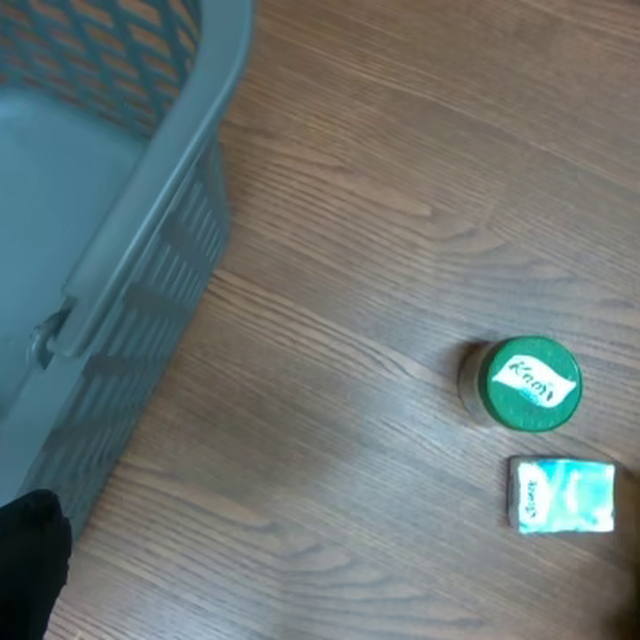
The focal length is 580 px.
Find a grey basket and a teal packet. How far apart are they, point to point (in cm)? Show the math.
Grey basket: pixel (4, 203), depth ≈ 44.5 cm
Teal packet: pixel (560, 489), depth ≈ 43.5 cm
Difference across the image ≈ 48.0 cm
Depth difference = 44.5 - 43.5 = 1.0 cm
Straight-line distance = sqrt(difference across the image^2 + depth difference^2) = sqrt(48.0^2 + 1.0^2) = 48.0 cm
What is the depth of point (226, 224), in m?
0.424
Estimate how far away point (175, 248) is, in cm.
31.3
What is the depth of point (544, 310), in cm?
47.9
